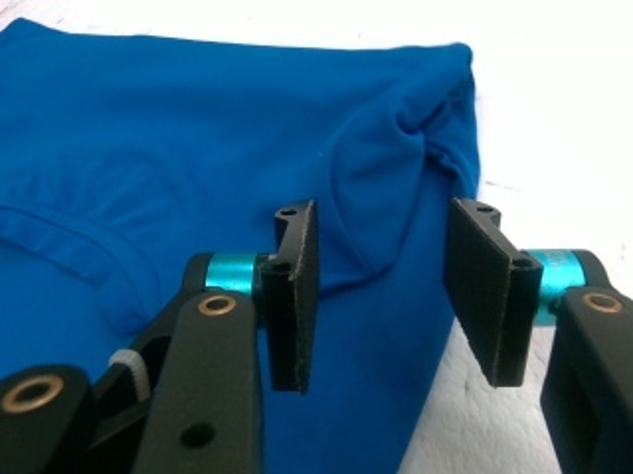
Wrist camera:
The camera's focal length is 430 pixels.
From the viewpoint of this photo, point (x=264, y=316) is 8.2 cm away.
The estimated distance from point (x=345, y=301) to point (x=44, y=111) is 21.1 cm.
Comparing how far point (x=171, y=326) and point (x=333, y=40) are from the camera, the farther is point (x=333, y=40).
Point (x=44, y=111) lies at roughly 23.9 cm from the camera.
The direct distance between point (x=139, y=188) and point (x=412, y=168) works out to 11.6 cm.
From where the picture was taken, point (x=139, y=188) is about 18.6 cm away.
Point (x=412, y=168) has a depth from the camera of 14.0 cm.
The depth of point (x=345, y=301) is 12.5 cm.
